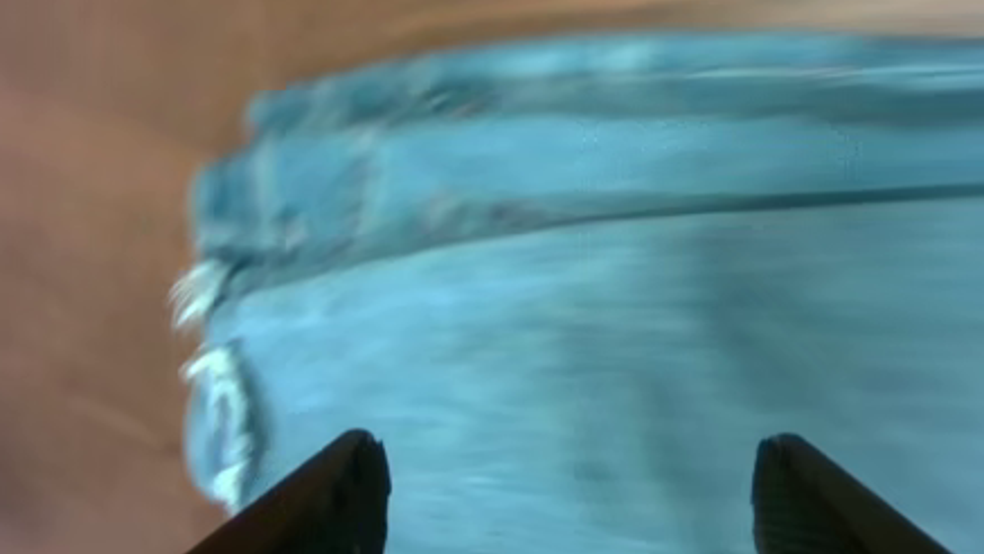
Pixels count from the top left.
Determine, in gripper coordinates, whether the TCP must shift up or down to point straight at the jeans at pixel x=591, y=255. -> down
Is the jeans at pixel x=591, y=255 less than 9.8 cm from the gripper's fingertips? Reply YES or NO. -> NO
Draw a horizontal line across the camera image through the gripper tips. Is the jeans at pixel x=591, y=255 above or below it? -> above
